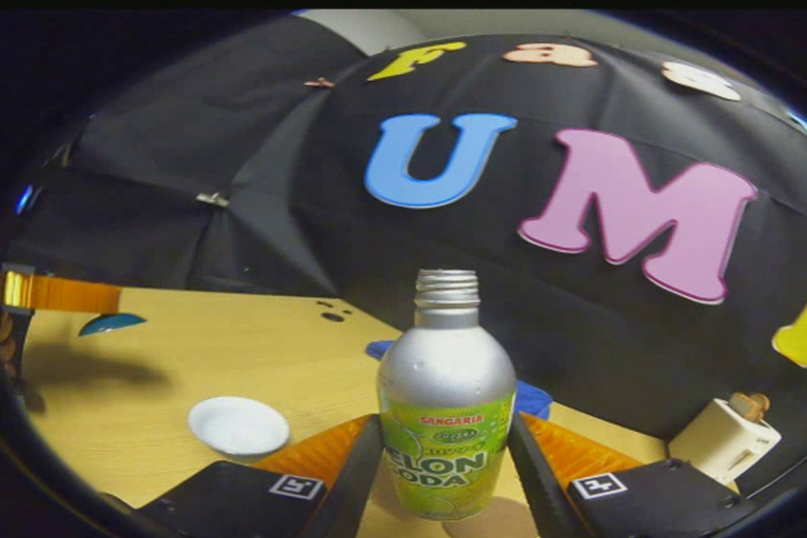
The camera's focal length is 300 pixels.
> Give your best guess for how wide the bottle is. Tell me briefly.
Roughly 5.5cm.
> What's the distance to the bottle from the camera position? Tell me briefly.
It's about 10.4cm away.
